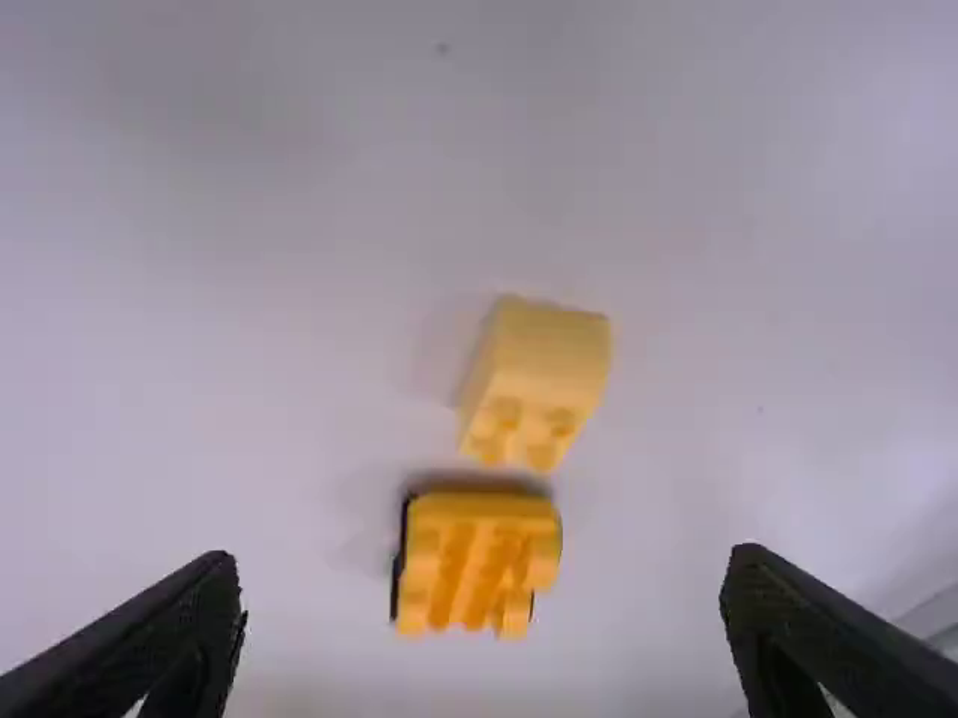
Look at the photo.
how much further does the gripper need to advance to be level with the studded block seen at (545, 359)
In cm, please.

7.0

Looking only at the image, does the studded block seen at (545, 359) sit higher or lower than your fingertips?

higher

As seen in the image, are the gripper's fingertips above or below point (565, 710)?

above

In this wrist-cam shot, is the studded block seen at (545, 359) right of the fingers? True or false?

true

